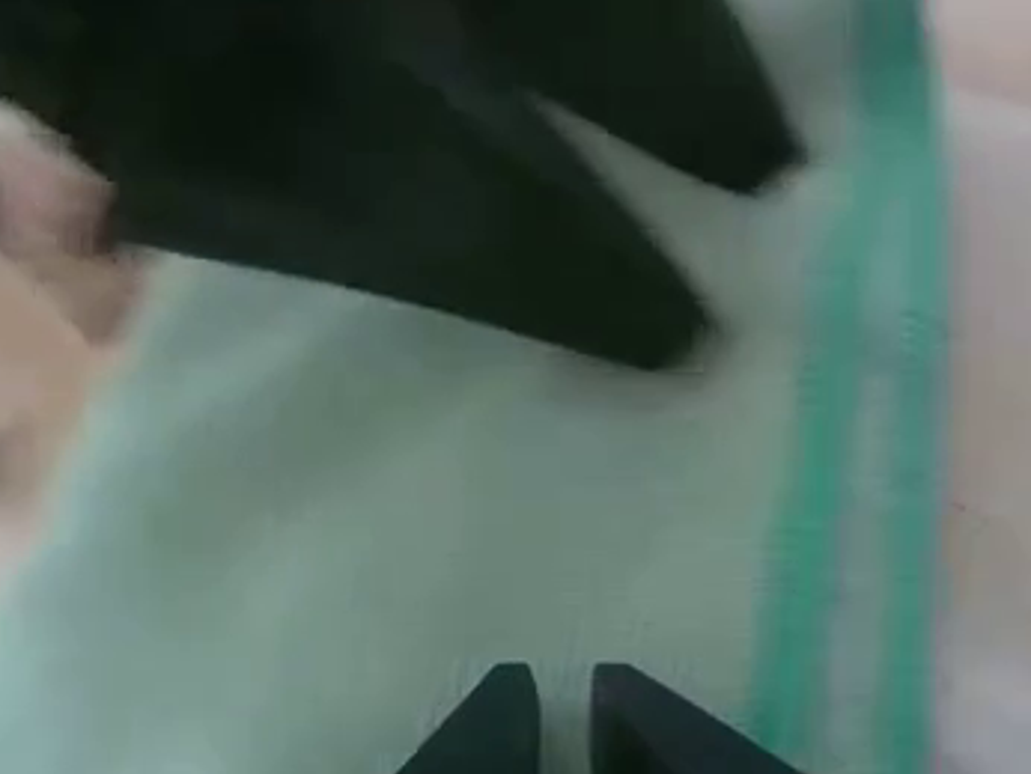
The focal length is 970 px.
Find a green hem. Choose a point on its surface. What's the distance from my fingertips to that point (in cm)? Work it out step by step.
Where the fingertips would meet: pixel (560, 696), depth ≈ 10.9 cm
Green hem: pixel (838, 498), depth ≈ 13.1 cm
Ahead = object depth − fingertip depth = 13.1 − 10.9 = 2.2 cm
Right of the fingertips ≈ 4.0 cm
Down from the fingertips ≈ -2.3 cm
Total distance = √(ahead² + right² + down²) = √(2.2² + 4.0² + (-2.3)²) = 5.1 cm
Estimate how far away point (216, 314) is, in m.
0.22
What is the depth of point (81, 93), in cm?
10.7
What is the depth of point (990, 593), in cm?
11.8
